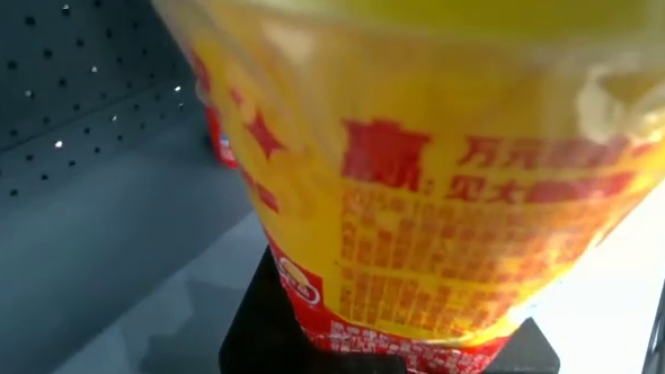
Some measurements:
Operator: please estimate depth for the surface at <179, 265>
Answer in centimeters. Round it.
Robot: 27 cm
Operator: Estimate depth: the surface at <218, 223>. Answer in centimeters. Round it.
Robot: 30 cm
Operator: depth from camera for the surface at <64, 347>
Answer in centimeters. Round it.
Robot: 22 cm
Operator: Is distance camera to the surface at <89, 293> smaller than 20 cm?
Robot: No
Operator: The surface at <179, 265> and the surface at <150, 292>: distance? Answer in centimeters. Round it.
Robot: 3 cm
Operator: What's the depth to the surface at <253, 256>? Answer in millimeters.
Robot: 284 mm
